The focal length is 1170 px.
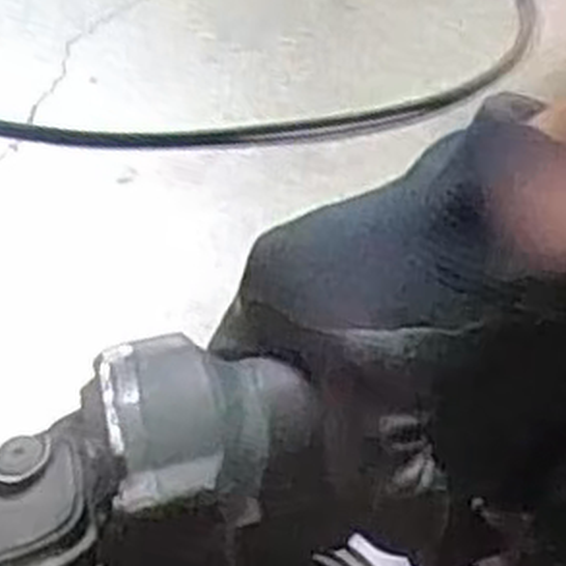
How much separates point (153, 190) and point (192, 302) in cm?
10.2

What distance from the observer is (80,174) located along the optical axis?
0.79 m

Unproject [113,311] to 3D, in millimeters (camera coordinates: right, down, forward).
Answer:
(-102, 17, 704)

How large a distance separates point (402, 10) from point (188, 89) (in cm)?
20.6

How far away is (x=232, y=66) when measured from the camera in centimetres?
89.5

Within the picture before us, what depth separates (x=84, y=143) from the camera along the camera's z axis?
0.81m

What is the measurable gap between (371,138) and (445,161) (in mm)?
504

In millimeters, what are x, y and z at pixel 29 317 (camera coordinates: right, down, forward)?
(-148, 21, 692)

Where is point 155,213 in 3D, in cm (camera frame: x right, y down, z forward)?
(-8.3, -4.6, 77.1)

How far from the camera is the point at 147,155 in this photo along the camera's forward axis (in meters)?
0.80

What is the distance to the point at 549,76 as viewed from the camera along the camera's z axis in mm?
887

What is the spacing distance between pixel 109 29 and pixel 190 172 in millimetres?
198

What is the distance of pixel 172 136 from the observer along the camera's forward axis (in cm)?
81.5

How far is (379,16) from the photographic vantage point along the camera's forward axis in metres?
0.94

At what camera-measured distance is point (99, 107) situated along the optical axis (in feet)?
2.79

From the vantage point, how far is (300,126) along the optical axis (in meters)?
0.82
